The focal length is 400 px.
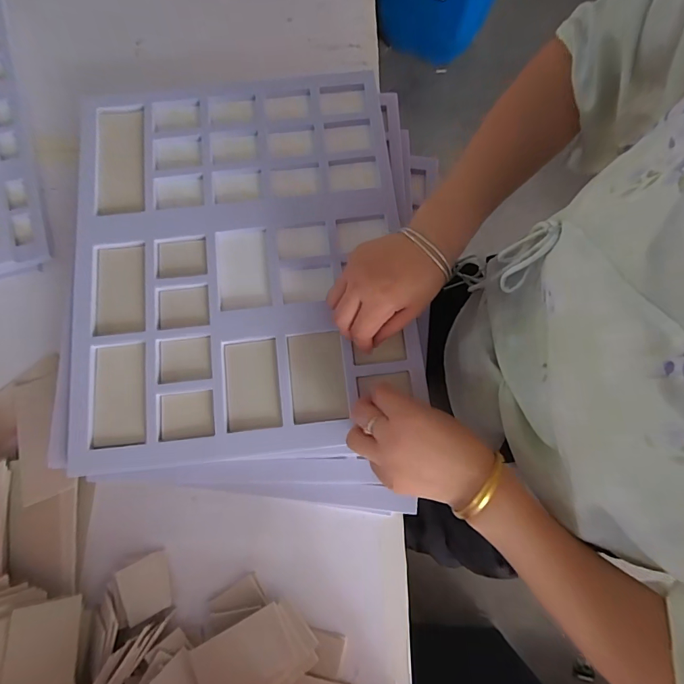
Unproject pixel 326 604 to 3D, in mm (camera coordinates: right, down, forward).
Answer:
(-17, 278, 423)

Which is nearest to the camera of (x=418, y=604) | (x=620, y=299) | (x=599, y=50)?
(x=620, y=299)

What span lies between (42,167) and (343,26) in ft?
1.513

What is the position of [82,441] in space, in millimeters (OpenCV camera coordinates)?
(-254, 97, 390)

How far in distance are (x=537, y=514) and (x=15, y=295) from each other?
60.1 cm

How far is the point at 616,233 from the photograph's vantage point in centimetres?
22.5

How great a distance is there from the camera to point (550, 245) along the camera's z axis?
268mm

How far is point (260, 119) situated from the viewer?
0.470m

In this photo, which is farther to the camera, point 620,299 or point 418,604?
point 418,604

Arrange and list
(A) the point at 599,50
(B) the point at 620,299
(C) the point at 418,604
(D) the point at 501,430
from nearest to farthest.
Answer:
(B) the point at 620,299, (A) the point at 599,50, (D) the point at 501,430, (C) the point at 418,604

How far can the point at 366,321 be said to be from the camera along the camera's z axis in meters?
0.344

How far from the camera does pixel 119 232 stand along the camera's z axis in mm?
432

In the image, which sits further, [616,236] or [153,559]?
[153,559]

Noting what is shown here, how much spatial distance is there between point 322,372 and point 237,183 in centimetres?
23.3

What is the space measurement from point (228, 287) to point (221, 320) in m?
0.037

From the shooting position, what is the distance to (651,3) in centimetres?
25.7

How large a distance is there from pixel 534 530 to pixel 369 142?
422 millimetres

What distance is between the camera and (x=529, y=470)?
34.6cm

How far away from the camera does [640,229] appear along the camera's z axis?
0.214 meters

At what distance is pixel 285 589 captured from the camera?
0.418m

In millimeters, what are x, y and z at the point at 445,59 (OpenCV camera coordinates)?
(368, -1001, 1417)

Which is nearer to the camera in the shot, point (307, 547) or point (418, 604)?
point (307, 547)

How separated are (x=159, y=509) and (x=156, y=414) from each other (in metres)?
0.120
